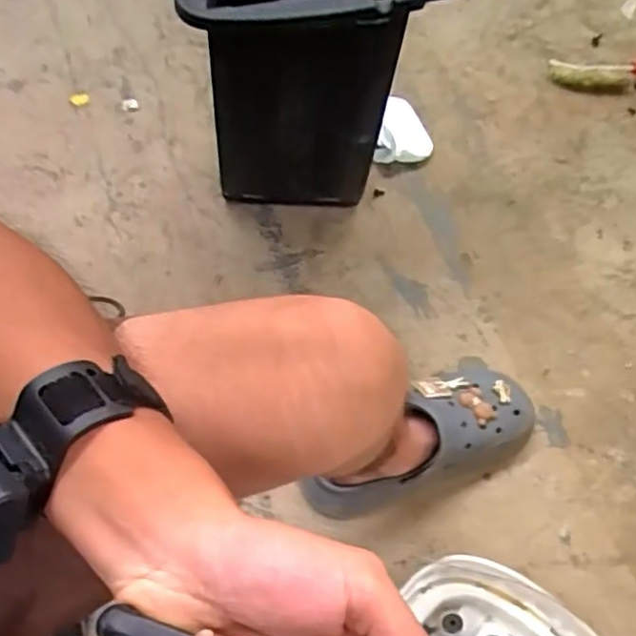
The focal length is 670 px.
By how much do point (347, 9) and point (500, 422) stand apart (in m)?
0.432

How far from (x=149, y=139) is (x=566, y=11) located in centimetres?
66.2

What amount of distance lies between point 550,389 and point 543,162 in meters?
0.347

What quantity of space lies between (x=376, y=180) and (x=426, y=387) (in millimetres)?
318

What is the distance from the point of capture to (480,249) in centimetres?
89.1

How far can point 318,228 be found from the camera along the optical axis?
88.8 centimetres

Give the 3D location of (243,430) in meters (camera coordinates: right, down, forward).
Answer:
(-0.035, 0.054, 0.318)

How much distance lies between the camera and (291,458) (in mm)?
321

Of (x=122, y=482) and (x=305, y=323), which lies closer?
(x=122, y=482)

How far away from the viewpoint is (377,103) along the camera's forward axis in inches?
27.93

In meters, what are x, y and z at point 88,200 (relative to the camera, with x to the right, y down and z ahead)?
(-0.293, -0.146, 0.889)

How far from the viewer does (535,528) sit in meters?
0.722

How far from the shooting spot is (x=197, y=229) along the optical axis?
874 millimetres

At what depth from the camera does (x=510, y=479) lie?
0.747m

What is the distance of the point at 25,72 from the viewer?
97.0 centimetres

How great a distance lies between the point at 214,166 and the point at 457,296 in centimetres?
36.4

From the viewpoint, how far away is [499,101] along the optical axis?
99.6cm

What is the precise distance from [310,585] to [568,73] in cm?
98.9

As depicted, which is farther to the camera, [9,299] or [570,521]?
[570,521]

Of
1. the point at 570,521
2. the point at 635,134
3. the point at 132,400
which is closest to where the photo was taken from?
the point at 132,400

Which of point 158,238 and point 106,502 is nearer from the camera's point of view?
point 106,502

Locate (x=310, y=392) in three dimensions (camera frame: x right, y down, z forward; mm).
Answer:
(-3, 36, 315)

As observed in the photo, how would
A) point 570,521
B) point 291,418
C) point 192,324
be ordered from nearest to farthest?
point 291,418 < point 192,324 < point 570,521
